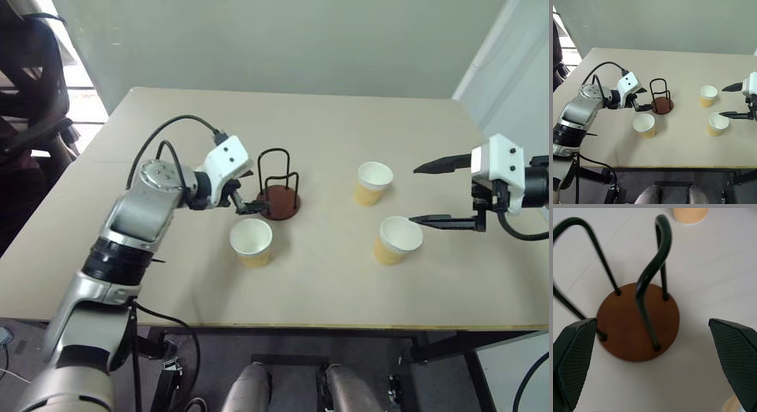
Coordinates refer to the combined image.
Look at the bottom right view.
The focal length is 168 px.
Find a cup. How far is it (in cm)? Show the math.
Position in the image: (690, 214)
Edge pixels: (674, 216), (706, 216)
Span in the image = 706 - 674 = 32 px
True span ≈ 5.4 cm
Distance = focal length · true span / span in the image = 168 · 5.4 / 32 = 28.4 cm
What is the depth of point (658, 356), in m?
0.191
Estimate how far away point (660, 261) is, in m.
0.086
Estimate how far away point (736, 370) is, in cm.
7.7
